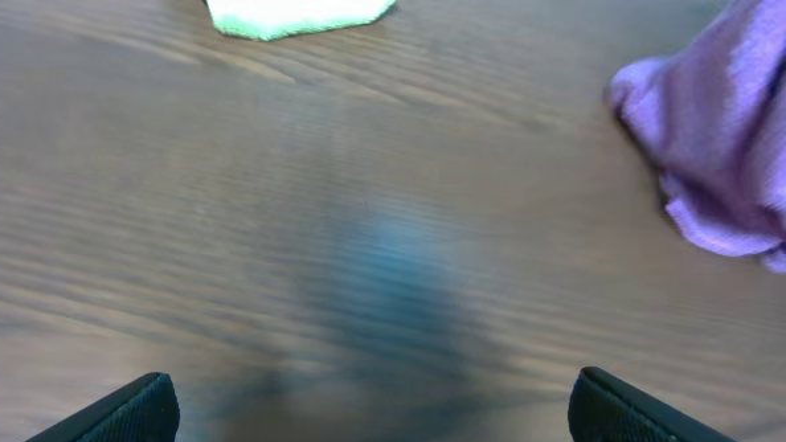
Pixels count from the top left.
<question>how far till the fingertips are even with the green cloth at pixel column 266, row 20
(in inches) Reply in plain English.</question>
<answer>Around 10.2 inches to go.</answer>
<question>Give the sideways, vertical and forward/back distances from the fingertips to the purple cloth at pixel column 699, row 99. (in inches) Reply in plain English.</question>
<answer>7.9 inches to the right, 1.4 inches up and 7.7 inches forward to get there.</answer>
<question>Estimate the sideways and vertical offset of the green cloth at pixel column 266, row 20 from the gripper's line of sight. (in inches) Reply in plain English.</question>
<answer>2.7 inches to the left and 3.1 inches up to line up with the green cloth at pixel column 266, row 20.</answer>
